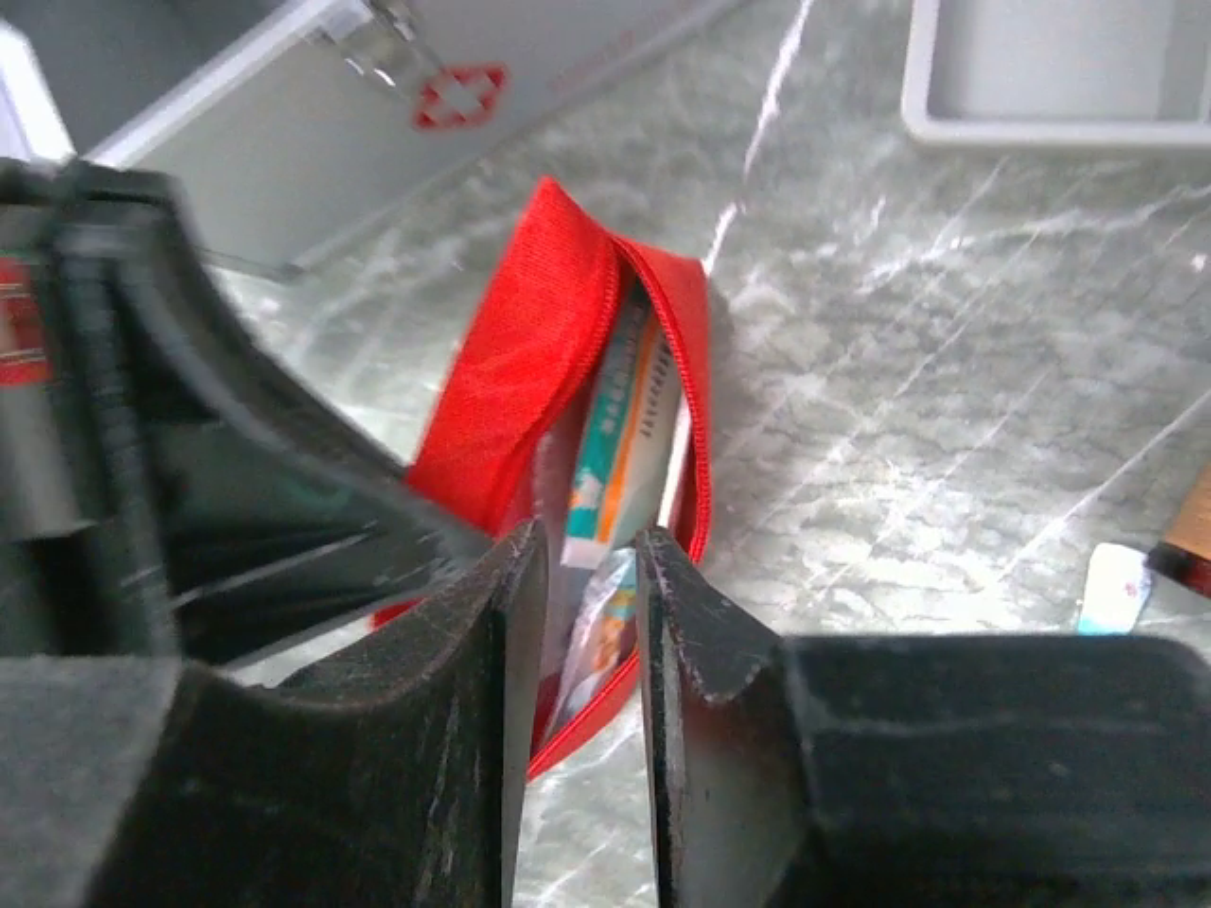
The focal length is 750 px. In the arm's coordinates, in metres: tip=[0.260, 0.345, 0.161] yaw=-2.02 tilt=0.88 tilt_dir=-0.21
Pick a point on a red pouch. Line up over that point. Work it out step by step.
Red pouch: pixel (544, 320)
Where the gripper would land: (683, 493)
Error right in the picture ≈ -0.024 m
Error up in the picture ≈ 0.046 m
Picture right, in the arm's axes = (cos(yaw), sin(yaw)) = (cos(-2.02), sin(-2.02)) = (-0.434, -0.901)
Picture up, in the arm's axes = (-sin(yaw), cos(yaw)) = (0.901, -0.434)
Move = error right × picture right + error up × picture up = -0.024 × (-0.434, -0.901) + 0.046 × (0.901, -0.434) = (0.052, 0.002) m
New position = tip + move = (0.260, 0.345) + (0.052, 0.002) = (0.312, 0.347) m
Distance to move = √(0.052² + 0.002²) = 0.052 m
Already lined up (within 0.02 m)? 0.052 ≥ 0.02, so no
